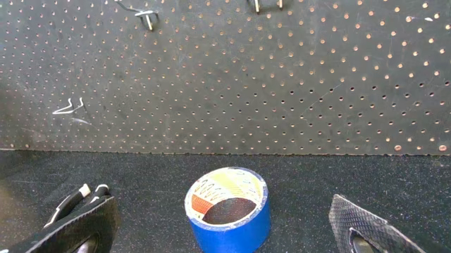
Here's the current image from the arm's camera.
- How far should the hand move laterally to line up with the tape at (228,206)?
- 0.3 cm right
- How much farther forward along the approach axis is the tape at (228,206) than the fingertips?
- about 14.1 cm
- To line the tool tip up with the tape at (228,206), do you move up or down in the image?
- down
